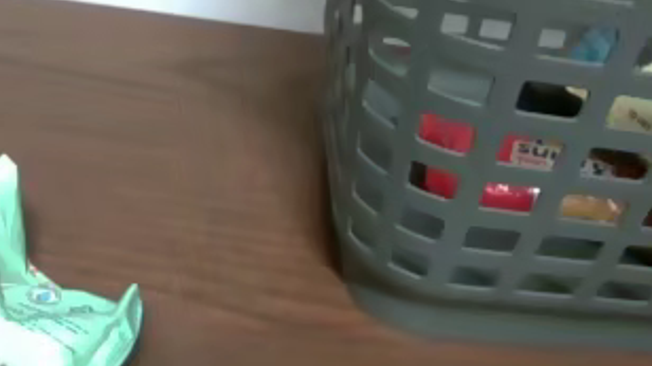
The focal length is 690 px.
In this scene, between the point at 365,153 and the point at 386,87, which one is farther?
the point at 365,153

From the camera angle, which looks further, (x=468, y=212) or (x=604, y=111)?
(x=468, y=212)

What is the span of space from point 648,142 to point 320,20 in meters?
0.413

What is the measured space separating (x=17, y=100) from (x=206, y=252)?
189 mm

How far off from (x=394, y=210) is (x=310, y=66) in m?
0.302

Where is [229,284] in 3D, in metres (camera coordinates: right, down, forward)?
(-0.048, 0.050, 0.345)

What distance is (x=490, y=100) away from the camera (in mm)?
240

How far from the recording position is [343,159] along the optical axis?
0.320 meters

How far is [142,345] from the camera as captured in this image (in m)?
0.305

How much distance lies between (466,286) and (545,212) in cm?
5.3

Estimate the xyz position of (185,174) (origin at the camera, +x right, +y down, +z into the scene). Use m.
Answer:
(-0.085, -0.005, 0.415)

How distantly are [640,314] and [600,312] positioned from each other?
0.019 meters

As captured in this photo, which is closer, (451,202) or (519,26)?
(519,26)

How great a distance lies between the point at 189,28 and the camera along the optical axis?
0.590 m

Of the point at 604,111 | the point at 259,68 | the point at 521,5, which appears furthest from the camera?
the point at 259,68

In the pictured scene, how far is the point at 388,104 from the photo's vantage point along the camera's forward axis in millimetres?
274

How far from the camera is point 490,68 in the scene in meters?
0.233

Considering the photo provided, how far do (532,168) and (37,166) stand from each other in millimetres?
282

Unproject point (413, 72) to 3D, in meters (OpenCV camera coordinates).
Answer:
(0.031, -0.040, 0.246)

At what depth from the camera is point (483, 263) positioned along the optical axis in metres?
0.297

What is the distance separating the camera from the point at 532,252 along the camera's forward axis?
294mm

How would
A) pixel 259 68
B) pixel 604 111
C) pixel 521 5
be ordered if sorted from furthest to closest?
pixel 259 68 → pixel 604 111 → pixel 521 5

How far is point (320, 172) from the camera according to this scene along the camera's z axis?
442 millimetres
